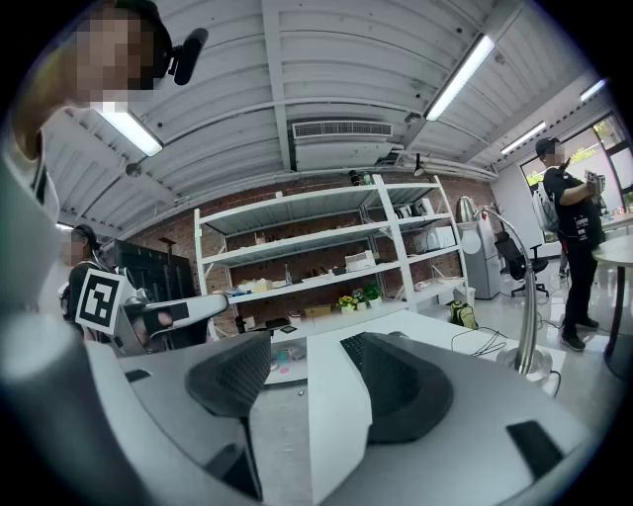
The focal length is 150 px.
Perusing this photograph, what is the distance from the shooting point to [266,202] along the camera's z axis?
4.489 feet

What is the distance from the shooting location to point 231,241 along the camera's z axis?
6.364 feet

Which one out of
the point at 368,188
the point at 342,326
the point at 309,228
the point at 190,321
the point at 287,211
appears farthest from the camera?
the point at 309,228

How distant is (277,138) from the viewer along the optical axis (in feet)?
5.354

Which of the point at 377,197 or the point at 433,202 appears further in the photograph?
the point at 433,202

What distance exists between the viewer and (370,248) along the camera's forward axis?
6.582 feet

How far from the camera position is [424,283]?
1.526 metres

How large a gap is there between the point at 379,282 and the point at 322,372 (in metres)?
1.748

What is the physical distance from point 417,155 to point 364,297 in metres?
2.108

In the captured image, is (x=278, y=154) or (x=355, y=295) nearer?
(x=355, y=295)

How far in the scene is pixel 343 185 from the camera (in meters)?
2.145

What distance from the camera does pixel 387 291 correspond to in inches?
79.47

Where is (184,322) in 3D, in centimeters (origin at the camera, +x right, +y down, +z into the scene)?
(-15.7, 7.6, 13.9)

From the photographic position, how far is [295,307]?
1923mm

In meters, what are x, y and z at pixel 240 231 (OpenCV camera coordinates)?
(-1.004, -0.377, 1.905)

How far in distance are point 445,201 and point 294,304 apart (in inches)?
96.91

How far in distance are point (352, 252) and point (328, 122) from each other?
5.435 ft

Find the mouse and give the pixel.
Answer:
[400,334]
